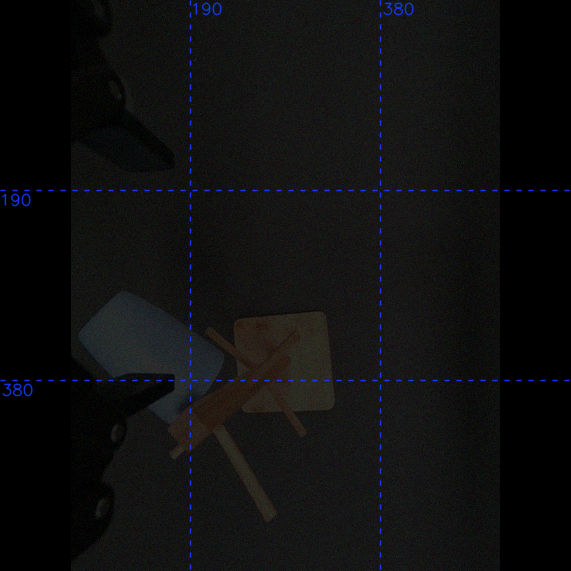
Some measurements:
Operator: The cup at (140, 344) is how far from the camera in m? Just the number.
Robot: 0.276
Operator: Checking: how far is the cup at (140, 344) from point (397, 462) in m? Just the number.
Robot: 0.468
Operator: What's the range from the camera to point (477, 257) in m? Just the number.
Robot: 0.538
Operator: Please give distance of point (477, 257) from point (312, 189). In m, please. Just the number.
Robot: 0.288
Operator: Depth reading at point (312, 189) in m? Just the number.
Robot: 0.591
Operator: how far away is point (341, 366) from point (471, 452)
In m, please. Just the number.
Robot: 0.236
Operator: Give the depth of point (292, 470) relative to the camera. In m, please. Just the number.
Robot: 0.583
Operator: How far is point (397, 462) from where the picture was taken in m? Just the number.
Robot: 0.551
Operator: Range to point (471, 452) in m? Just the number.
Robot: 0.531
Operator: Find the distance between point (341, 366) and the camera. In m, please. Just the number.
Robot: 0.572
